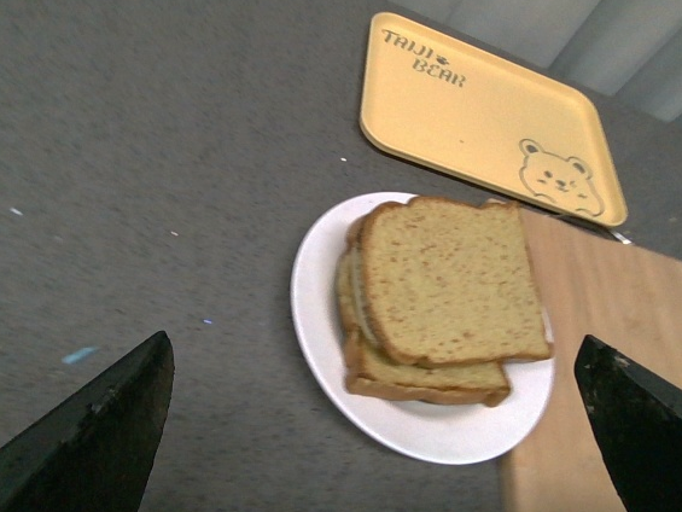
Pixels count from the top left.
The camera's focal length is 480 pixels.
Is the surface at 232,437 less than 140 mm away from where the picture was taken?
Nope
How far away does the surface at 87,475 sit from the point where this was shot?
Roughly 70 mm.
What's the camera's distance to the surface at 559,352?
It's roughly 380 mm from the lens.
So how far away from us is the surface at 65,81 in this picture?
It's 367 mm away.
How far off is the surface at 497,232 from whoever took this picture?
Around 339 mm.
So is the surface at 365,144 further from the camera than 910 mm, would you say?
Nope
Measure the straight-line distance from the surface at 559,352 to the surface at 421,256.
Roughly 163 mm in a straight line.
